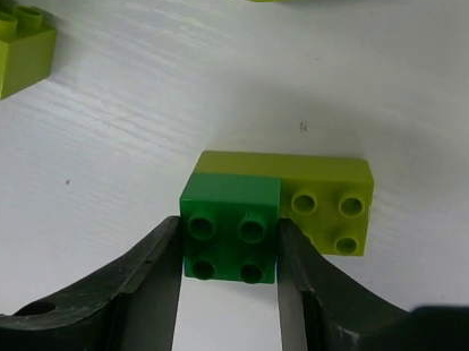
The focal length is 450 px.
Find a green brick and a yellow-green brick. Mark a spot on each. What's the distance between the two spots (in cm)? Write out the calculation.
Green brick: pixel (230, 229), depth: about 14.1 cm
Yellow-green brick: pixel (330, 203), depth: about 15.5 cm
Difference in the image plane: about 3.5 cm
Depth difference = 15.5 - 14.1 = 1.4 cm
Straight-line distance = sqrt(difference in the image plane^2 + depth difference^2) = sqrt(3.5^2 + 1.4^2) = 3.8 cm
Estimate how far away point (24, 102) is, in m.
0.172
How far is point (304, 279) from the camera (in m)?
0.092
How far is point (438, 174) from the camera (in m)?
0.170
